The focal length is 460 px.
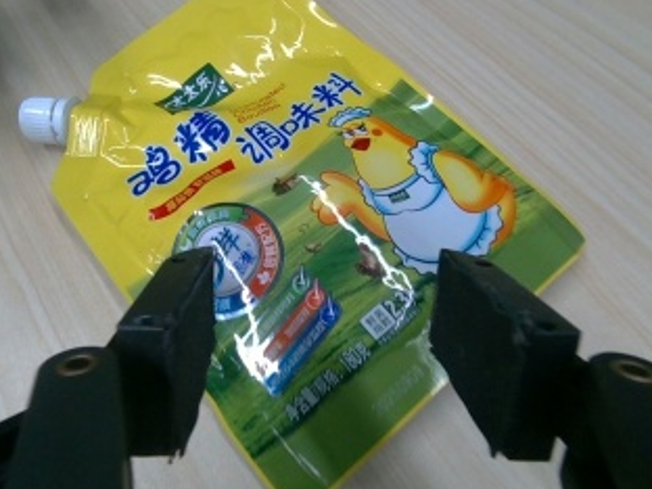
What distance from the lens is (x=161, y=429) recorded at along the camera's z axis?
6.9 cm

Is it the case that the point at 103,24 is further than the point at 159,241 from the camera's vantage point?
Yes

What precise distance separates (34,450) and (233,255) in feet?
0.363

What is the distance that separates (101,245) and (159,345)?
12.0cm

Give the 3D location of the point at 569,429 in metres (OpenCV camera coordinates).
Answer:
(0.036, 0.028, 0.072)

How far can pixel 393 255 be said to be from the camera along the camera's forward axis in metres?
0.157

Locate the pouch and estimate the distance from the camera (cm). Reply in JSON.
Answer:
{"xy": [308, 205], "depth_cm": 16.3}

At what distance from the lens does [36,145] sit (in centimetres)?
20.2

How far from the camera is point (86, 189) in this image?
0.581 feet

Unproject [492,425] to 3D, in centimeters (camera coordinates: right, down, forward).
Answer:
(2.8, 3.1, 8.1)

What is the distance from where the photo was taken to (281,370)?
0.142 meters

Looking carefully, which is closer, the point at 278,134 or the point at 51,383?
the point at 51,383

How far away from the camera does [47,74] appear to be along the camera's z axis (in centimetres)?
22.4

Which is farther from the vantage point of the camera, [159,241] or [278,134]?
[278,134]

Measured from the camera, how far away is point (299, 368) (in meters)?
0.142

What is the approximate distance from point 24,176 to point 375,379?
6.96 inches

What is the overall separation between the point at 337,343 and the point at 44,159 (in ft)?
0.527

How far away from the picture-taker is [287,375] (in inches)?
5.57
